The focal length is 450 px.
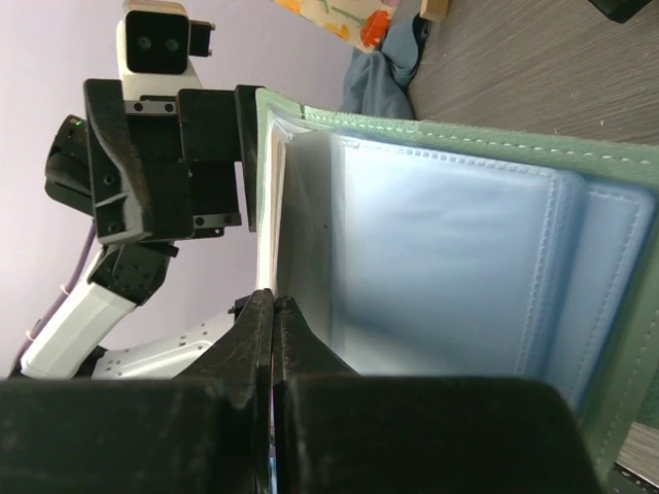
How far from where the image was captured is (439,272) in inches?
4.35

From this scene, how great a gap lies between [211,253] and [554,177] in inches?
28.42

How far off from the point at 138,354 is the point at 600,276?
485 mm

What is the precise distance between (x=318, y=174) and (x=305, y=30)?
74.1 centimetres

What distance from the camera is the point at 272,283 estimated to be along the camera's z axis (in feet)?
0.464

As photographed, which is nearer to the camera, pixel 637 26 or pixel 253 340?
pixel 253 340

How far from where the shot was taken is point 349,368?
3.38 inches

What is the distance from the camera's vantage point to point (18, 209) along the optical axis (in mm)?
667

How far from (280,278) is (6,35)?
78.1 centimetres

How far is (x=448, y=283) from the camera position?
10.9 cm

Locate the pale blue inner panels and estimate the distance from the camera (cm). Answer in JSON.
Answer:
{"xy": [449, 256], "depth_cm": 10.8}

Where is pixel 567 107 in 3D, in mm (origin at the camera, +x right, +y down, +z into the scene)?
(146, -86, 290)

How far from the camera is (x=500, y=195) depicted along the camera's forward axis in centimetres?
9.6

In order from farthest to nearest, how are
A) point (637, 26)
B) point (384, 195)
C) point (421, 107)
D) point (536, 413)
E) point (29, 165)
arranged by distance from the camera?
point (29, 165) > point (421, 107) > point (637, 26) > point (384, 195) > point (536, 413)

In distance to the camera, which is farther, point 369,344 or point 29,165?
point 29,165

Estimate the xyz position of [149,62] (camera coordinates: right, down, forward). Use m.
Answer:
(-0.119, -0.123, 0.285)

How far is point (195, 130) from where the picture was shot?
28.1cm

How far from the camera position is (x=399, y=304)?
11.9cm
